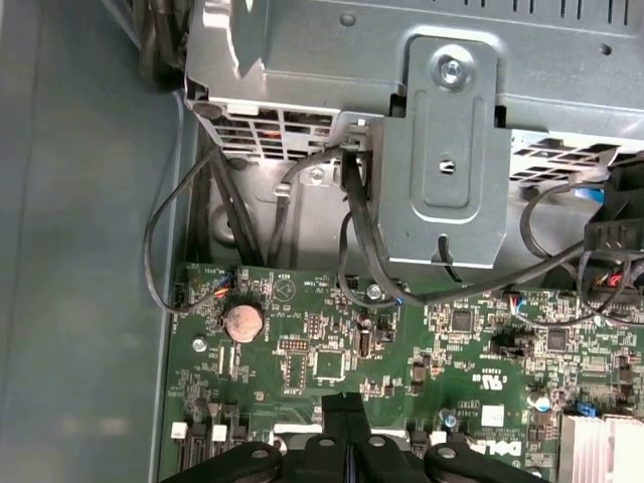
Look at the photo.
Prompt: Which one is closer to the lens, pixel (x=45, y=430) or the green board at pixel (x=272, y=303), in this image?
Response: Pixel (x=45, y=430) sits closer.

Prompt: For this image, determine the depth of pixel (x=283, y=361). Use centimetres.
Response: Depth: 22.1 centimetres.

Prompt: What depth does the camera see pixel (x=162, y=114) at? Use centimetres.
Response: 18.7 centimetres.

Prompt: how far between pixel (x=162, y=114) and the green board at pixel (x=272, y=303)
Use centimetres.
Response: I get 11.1 centimetres.

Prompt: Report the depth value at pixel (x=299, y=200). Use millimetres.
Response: Approximately 239 millimetres.

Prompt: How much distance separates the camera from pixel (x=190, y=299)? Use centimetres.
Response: 21.9 centimetres, roughly.

